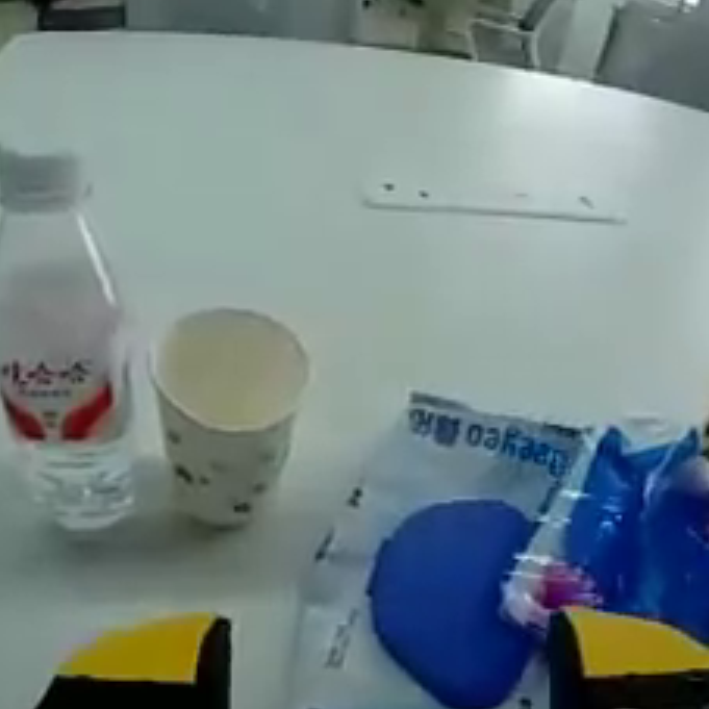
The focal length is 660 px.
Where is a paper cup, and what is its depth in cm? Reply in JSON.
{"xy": [229, 370], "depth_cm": 27.8}
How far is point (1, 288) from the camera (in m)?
0.189
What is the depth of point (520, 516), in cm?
31.7
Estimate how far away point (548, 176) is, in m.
0.733
